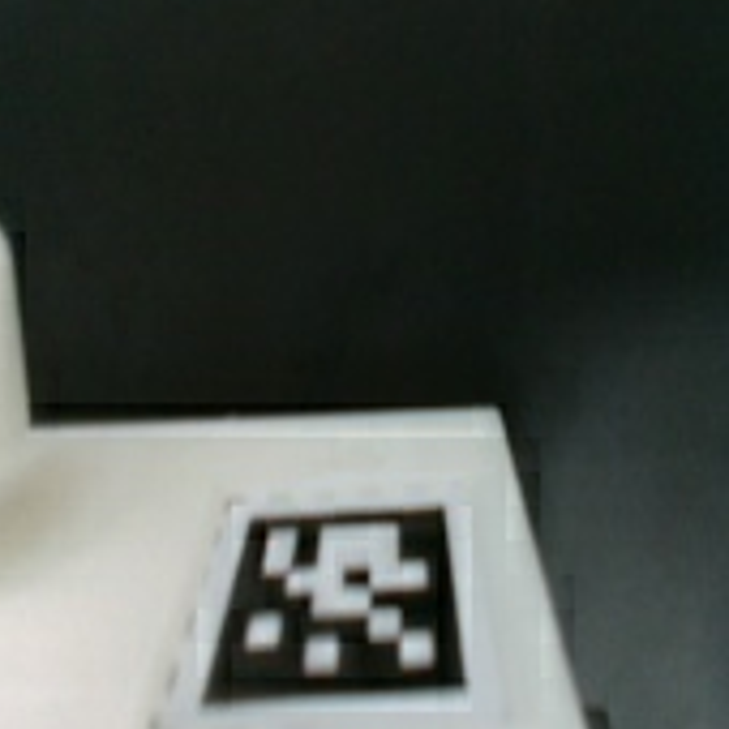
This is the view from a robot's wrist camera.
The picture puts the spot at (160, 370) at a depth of 0.097 m.
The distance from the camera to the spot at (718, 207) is 0.091 m.
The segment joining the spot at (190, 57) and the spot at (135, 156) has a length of 0.011 m.
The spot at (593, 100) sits 0.089 m from the camera.
